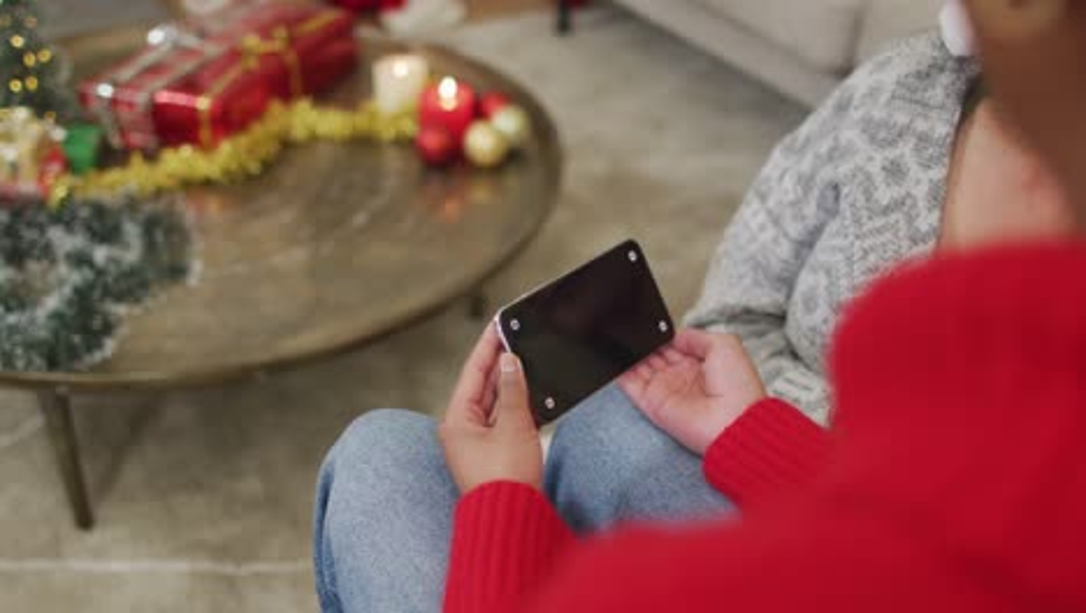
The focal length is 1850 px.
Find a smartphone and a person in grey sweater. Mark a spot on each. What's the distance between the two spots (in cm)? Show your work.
Smartphone: at (585, 328), depth ≈ 166.7 cm
Person in grey sweater: at (815, 261), depth ≈ 174.0 cm
Difference in the image plane ≈ 22.7 cm
Depth difference = 174.0 - 166.7 = 7.3 cm
Straight-line distance = sqrt(difference in the image plane^2 + depth difference^2) = sqrt(22.7^2 + 7.3^2) = 23.8 cm
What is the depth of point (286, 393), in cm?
238.6
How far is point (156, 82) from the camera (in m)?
2.42
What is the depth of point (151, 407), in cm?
235.7
